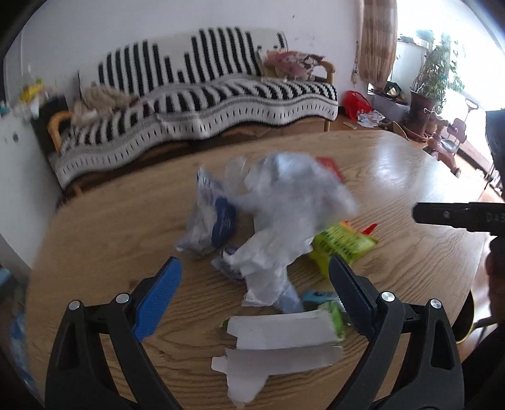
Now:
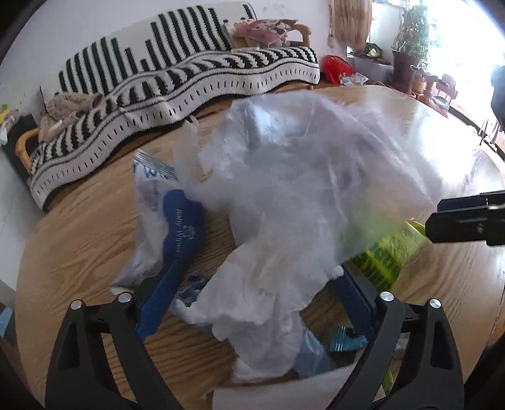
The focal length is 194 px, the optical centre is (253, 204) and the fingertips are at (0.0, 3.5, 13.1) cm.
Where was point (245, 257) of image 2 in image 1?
[263, 236]
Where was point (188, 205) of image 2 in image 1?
[229, 207]
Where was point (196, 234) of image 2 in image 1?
[231, 225]
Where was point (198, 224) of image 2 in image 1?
[233, 219]
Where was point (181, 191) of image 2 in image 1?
[225, 198]
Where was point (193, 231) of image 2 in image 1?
[230, 223]
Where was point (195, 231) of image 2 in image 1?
[231, 223]
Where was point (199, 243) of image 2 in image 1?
[231, 230]
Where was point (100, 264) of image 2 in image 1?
[148, 238]
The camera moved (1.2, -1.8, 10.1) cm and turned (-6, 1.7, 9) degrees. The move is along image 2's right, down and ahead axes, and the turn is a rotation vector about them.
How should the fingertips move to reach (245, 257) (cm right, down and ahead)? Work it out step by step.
Match in image 1: (263, 236)
Lens distortion: small
With the camera's turn undone = (263, 236) rotated by (6, -1.7, -9) degrees = (260, 214)
Disparity in y = 214 - 257 = -43 px
Pixels from centre = 214 - 204 = 10 px
Depth = (focal length * move down - pixels from centre * move ahead) / disparity = (194 * (-1.8) - 10 * 10.1) / (-43) = (-349.2 - 101) / (-43) = -450.2 / (-43) = 10.5 cm
Right of the camera = (x - centre x) * depth / focal length = (245 - 253) * 10.5 / 194 = -0.4 cm
Down from the camera = (y - centre y) * depth / focal length = (257 - 204) * 10.5 / 194 = 2.9 cm
From the fingertips = (right, down, depth) - fingertips = (-0.4, 2.9, 10.5) - (0.0, 3.5, 13.1) = (-0.4, -0.6, -2.6) cm
Would the fingertips close on that exact spot? maybe
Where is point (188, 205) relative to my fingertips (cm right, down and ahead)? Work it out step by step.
Match in image 1: (229, 207)
Lens distortion: too large to triangulate
Depth: about 14.1 cm
Right of the camera: about -4.9 cm
Down from the camera: about 0.1 cm
From the fingertips = (right, down, depth) - fingertips = (-4.9, 0.1, 14.1) - (0.0, 3.5, 13.1) = (-4.9, -3.4, 1.0) cm
Would the fingertips close on that exact spot? no
